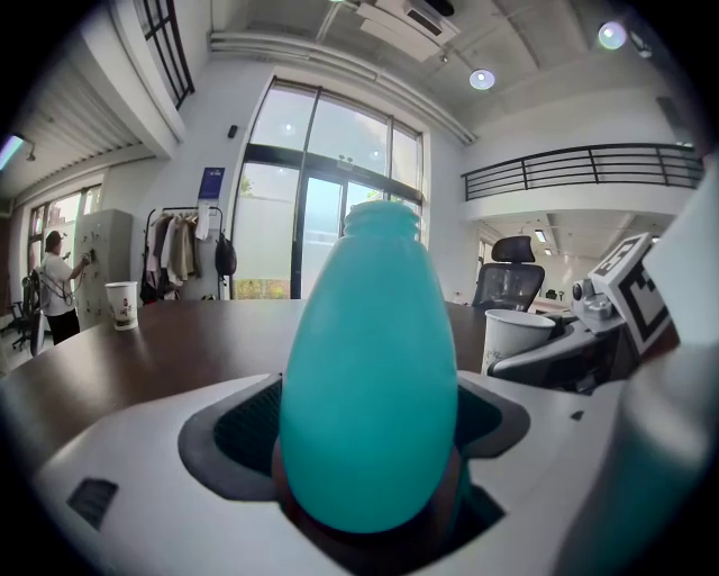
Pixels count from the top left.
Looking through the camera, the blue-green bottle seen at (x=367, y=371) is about 0.06 m away.
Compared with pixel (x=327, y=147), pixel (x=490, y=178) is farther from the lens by 0.59 m.
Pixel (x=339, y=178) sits 2.49 m from the camera.
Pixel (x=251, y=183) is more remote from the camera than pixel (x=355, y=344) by 1.90 m.
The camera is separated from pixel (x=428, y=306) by 0.07 m.
